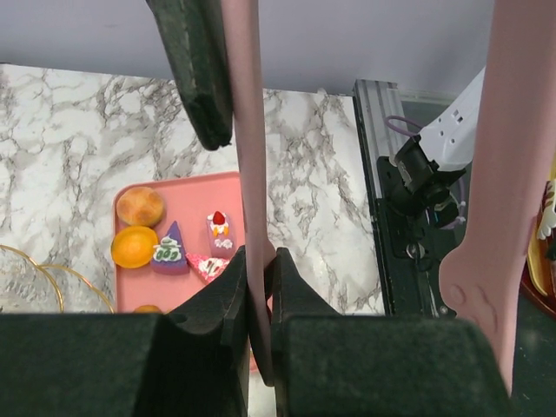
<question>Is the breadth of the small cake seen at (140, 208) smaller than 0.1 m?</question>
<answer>yes</answer>
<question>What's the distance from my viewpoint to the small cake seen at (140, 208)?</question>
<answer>0.486 m</answer>
